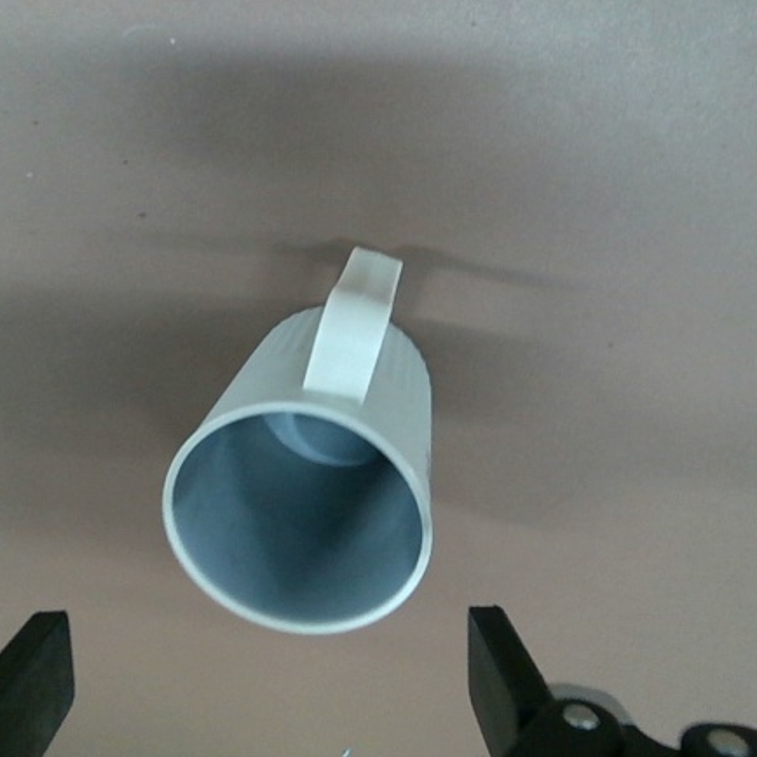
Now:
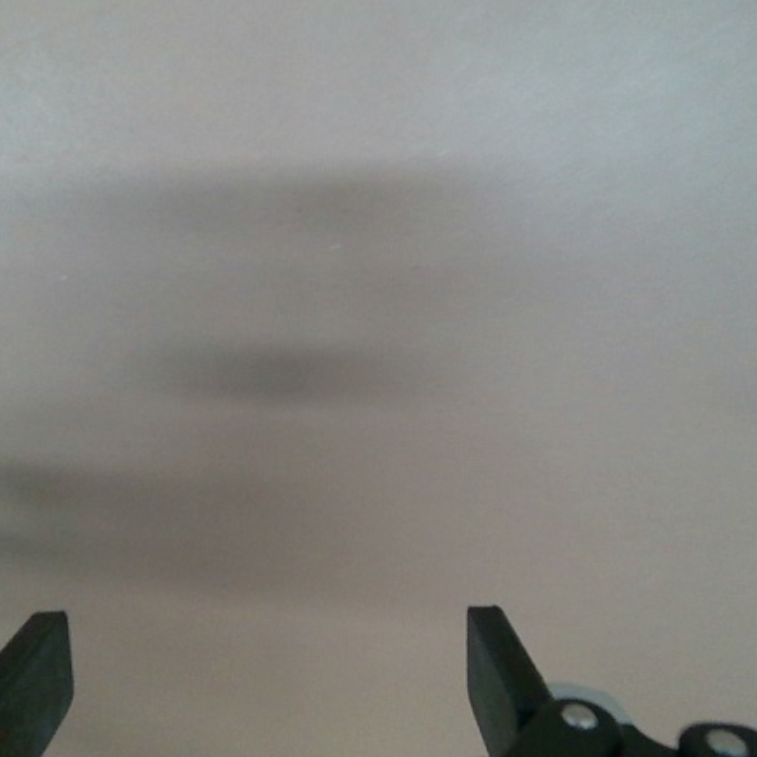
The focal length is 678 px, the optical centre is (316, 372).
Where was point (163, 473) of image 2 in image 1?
out of view
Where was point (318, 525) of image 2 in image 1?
[50, 542]
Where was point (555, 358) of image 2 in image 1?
hidden
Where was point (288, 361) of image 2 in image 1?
out of view
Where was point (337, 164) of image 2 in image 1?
[23, 46]
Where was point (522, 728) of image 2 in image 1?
on the gripper
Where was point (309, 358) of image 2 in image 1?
[15, 330]
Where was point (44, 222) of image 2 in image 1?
out of view
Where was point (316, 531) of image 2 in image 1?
[49, 548]
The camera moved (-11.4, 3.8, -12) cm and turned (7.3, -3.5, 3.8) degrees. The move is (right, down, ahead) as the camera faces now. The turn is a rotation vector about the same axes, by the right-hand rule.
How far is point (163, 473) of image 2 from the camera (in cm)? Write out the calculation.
In image 1: out of view, so can't triangulate
Estimated depth ≈ 48.7 cm
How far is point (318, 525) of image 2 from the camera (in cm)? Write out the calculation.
In image 1: (50, 542)
Lens distortion: small
Corrected for the turn = (50, 542) rotated by (-7.3, 3.5, -3.8) degrees = (101, 649)
Disparity in x = 101 - 318 = -217 px
Pixels from centre = 101 - 316 = -215 px
Depth = (focal length × move right - pixels from centre × move ahead) / disparity = (678 × (-11.4) - (-215) × (-12)) / (-217) = (-7729.2 - 2580) / (-217) = -10309.2 / (-217) = 47.5 cm
